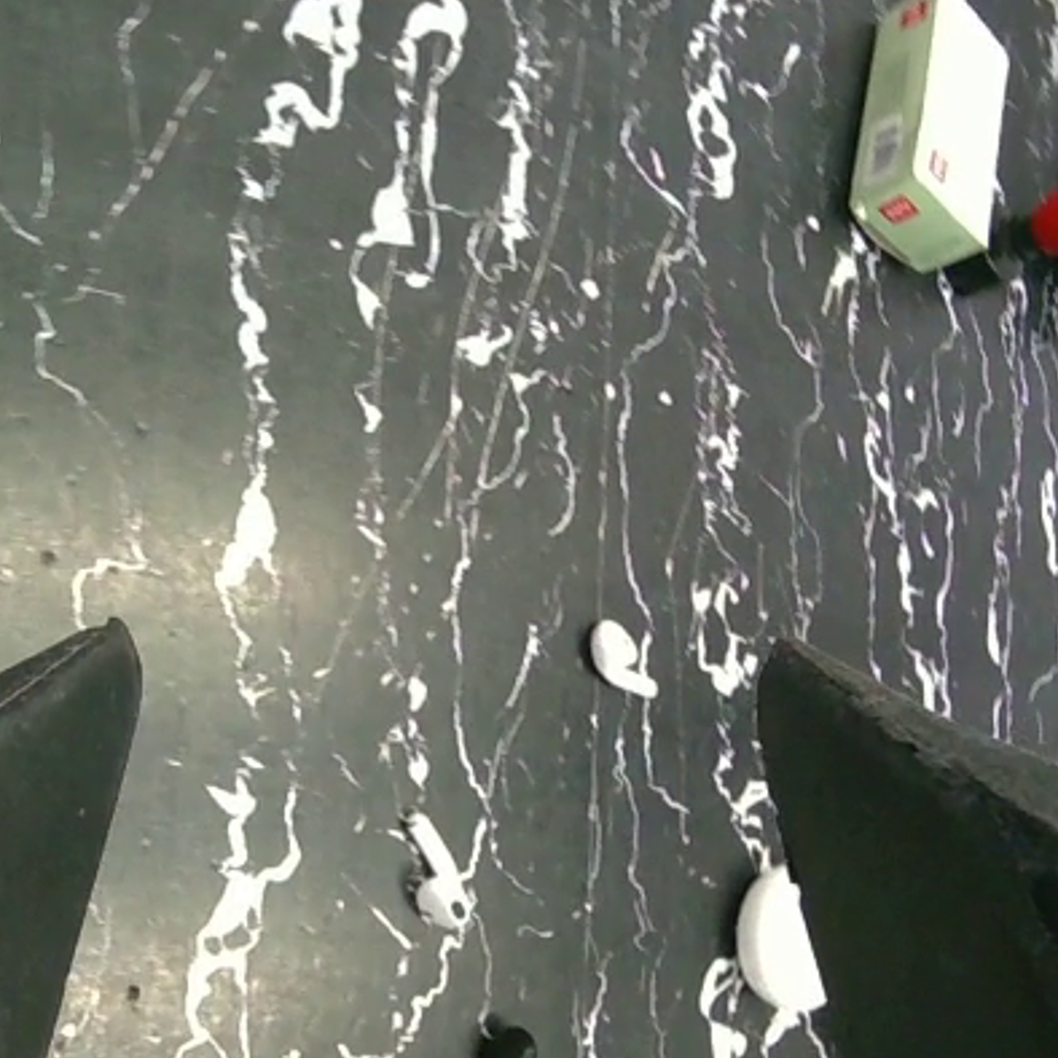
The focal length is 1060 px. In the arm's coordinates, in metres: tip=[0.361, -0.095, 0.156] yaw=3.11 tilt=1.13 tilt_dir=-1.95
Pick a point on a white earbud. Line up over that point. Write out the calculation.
White earbud: at (613, 643)
Spot straight below the gripper: (121, 655)
Error right in the picture ~ 0.157 m
Error up in the picture ~ 0.006 m
Picture right, in the arm's axes = (cos(yaw), sin(yaw)) = (cos(3.11), sin(3.11)) = (-1.000, 0.032)
Picture up, in the arm's axes = (-sin(yaw), cos(yaw)) = (-0.032, -1.000)
Move = error right * picture right + error up * picture up = 0.157 * (-1.000, 0.032) + 0.006 * (-0.032, -1.000) = (-0.157, -0.001) m
Target = tip + move = (0.361, -0.095) + (-0.157, -0.001) = (0.204, -0.096) m
Distance to move = sqrt((-0.157)**2 + (-0.001)**2) = 0.157 m
Lined up already (within 0.02 m)? 0.157 >= 0.02, so no
